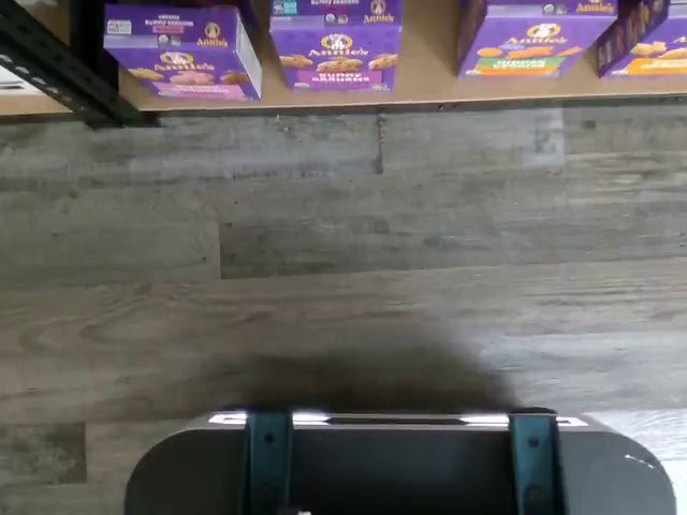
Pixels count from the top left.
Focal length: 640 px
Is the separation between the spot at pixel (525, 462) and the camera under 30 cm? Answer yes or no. No.
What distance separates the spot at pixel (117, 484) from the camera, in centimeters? Depth: 92.3 cm.
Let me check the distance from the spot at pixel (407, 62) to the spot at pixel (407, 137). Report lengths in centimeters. About 10.9 cm, straight-line.
